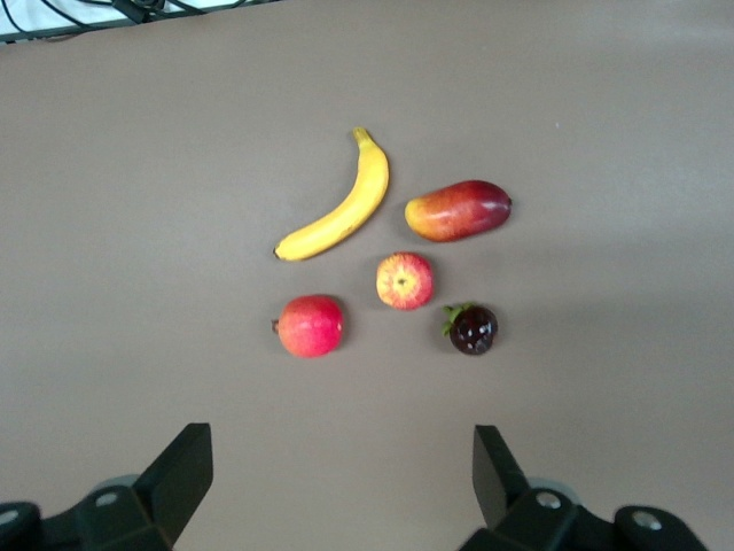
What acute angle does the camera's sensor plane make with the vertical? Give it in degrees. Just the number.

82

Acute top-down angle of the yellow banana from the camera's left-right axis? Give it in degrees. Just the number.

56

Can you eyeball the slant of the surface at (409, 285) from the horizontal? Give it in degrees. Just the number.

3

